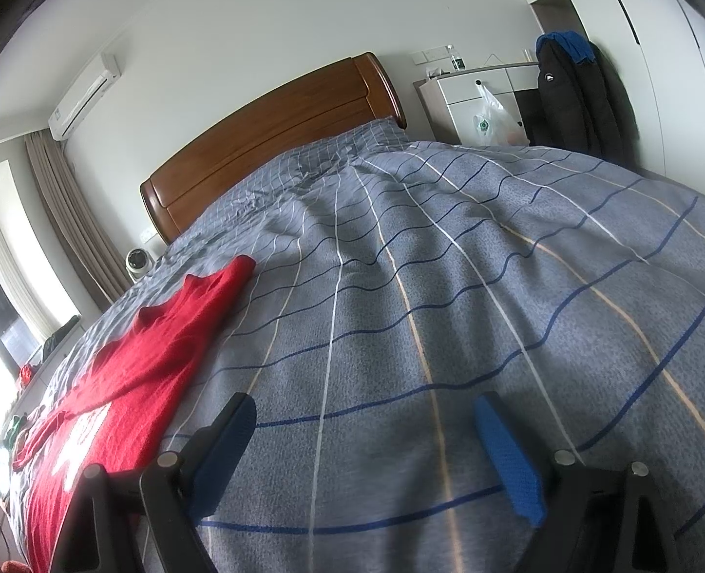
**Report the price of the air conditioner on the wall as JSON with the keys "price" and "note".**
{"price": null, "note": "The price can't be told from the photo."}

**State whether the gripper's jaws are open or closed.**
Open

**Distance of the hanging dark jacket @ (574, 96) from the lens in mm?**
922 millimeters.

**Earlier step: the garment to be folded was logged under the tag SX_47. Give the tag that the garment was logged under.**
SX_47

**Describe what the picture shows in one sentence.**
A gripper's two fingers are in front of a bed with a blue-grey checked cover and a red garment lying on it, in a bedroom with a wooden headboard, curtains and white furniture.

